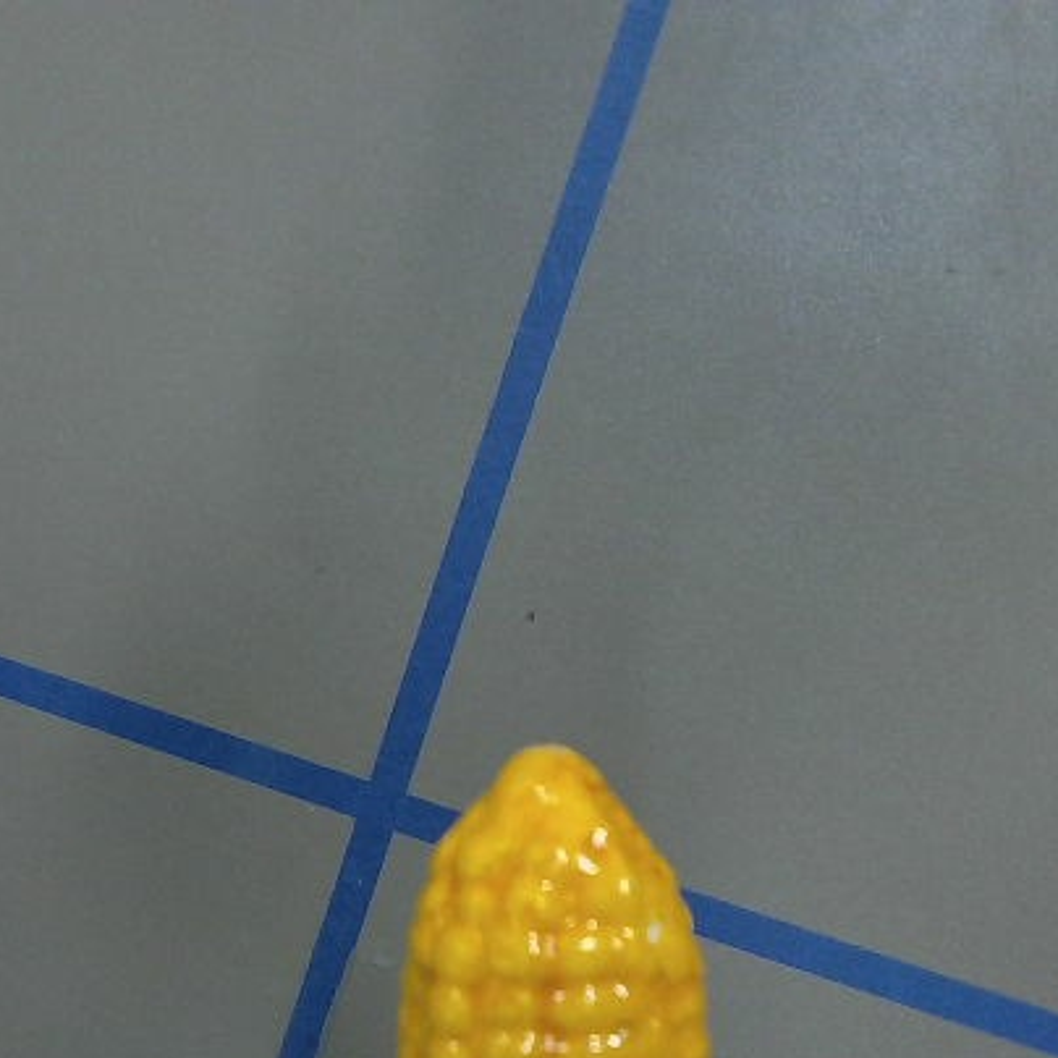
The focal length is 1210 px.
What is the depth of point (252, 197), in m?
0.309
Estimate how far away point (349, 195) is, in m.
0.307
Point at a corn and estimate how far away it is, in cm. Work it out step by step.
Location: (553, 1009)
Edge pixels: (404, 1001), (703, 1001)
Size in the image = 703 - 404 = 299 px
Real size ≈ 3.4 cm
Distance = focal length · real size / size in the image = 1210 · 3.4 / 299 = 13.8 cm
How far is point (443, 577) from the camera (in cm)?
30.6
